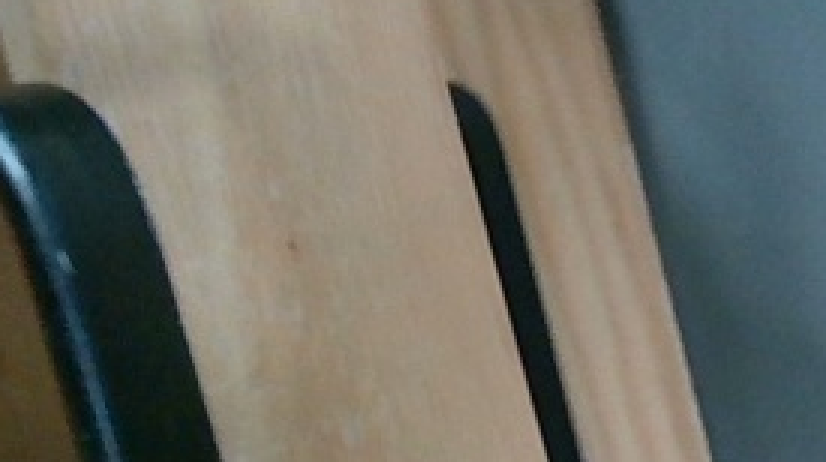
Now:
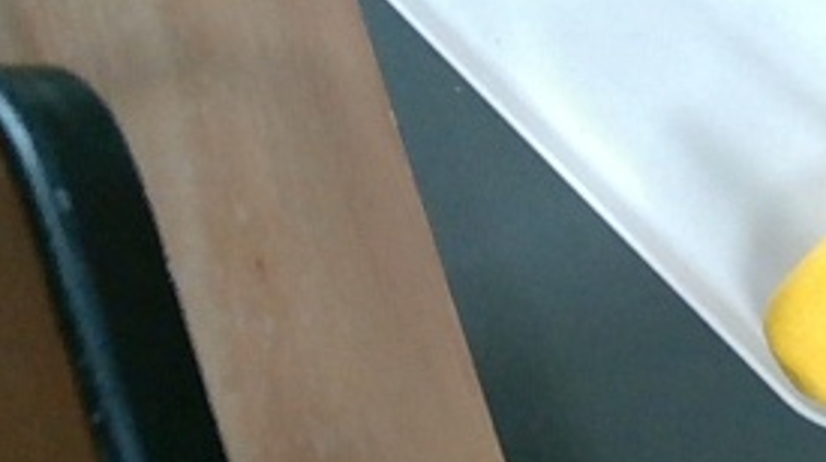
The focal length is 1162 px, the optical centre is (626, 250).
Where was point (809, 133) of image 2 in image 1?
out of view
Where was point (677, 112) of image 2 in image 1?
out of view
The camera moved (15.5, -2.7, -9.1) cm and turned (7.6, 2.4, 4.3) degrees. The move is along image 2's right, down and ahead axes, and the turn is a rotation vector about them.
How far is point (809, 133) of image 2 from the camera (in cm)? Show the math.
Match in image 1: out of view, so can't triangulate
Estimated depth ≈ 36.6 cm
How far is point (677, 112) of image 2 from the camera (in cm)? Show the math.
Match in image 1: out of view, so can't triangulate
Estimated depth ≈ 38.6 cm
